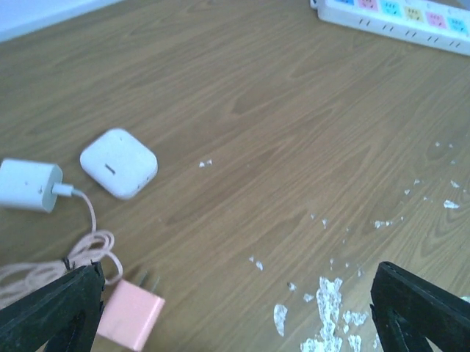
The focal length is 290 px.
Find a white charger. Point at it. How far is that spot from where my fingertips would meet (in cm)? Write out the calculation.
Where the fingertips would meet: pixel (236, 282), depth ≈ 9.5 cm
White charger: pixel (116, 160), depth ≈ 28.6 cm
Ahead = object depth - fingertip depth = 28.6 - 9.5 = 19.1 cm
Right of the fingertips ≈ -11.8 cm
Down from the fingertips ≈ -5.2 cm
Straight-line distance = √(ahead² + right² + down²) = √(19.1² + (-11.8)² + (-5.2)²) = 23.0 cm
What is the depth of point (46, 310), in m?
0.069
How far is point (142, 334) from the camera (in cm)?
22.6
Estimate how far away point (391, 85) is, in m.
0.436
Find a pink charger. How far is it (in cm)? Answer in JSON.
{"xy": [133, 309], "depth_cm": 23.0}
